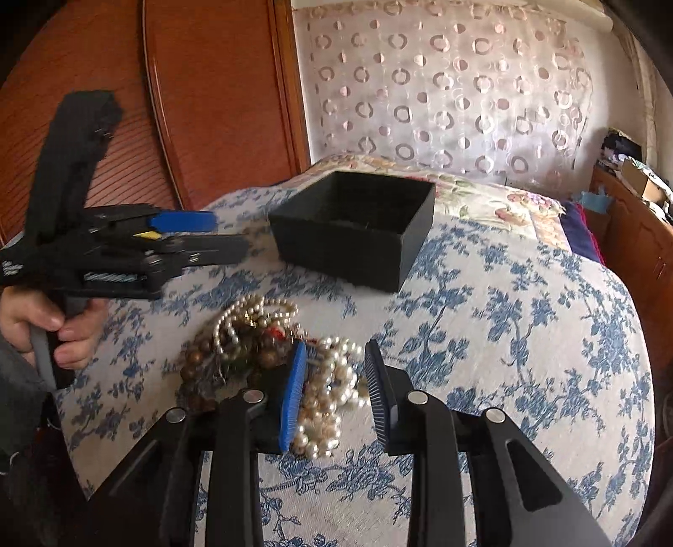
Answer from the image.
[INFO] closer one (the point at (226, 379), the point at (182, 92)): The point at (226, 379).
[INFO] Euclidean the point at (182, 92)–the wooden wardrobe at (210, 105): 15cm.
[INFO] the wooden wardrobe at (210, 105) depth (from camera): 77cm.
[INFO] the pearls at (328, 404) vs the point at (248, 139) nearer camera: The pearls at (328, 404).
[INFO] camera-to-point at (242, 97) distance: 88cm.
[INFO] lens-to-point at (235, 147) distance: 97cm.
